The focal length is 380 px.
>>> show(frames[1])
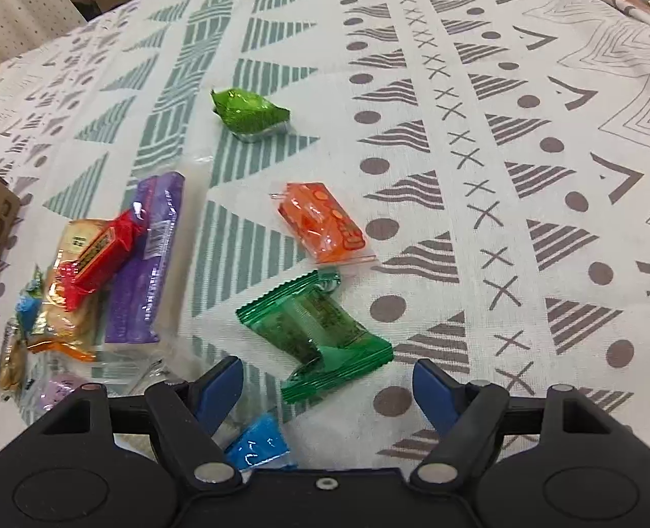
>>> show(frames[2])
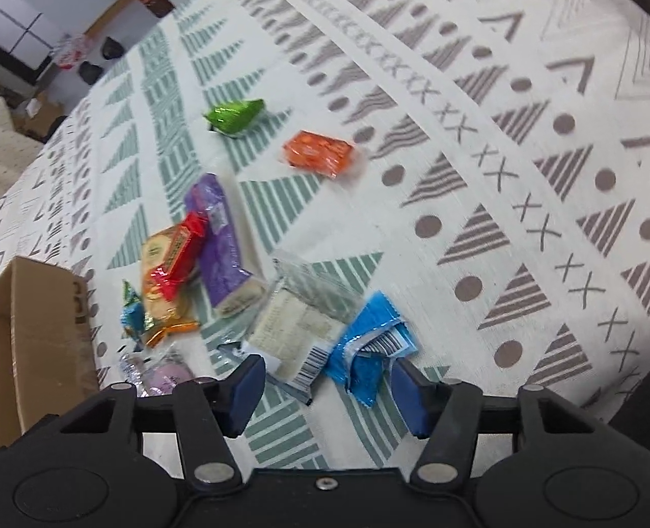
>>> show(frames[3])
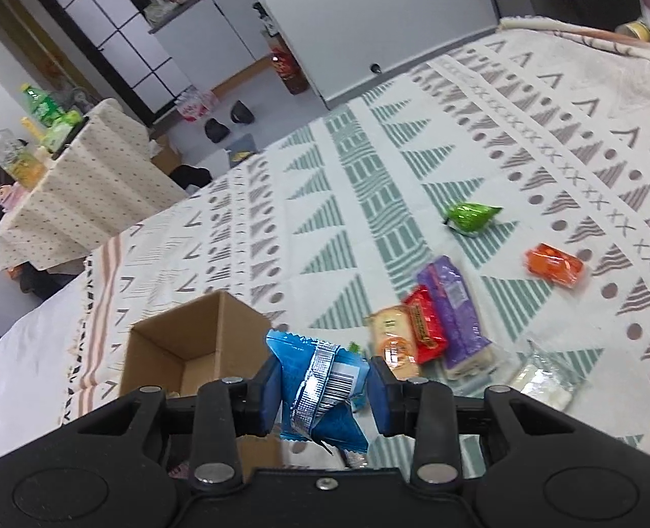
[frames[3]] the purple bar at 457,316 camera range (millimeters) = 312
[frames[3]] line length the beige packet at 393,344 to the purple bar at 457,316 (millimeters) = 62
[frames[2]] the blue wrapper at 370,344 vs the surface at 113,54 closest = blue wrapper at 370,344
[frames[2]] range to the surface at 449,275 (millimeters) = 227
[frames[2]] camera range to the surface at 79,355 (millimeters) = 316
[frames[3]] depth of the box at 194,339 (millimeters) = 426
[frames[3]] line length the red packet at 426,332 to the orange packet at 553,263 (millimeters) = 134
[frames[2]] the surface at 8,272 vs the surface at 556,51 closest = surface at 556,51
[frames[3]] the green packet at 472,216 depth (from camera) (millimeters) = 368
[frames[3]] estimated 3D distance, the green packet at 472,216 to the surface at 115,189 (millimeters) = 903
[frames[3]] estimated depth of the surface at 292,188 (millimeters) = 609
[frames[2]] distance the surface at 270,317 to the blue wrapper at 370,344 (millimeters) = 63
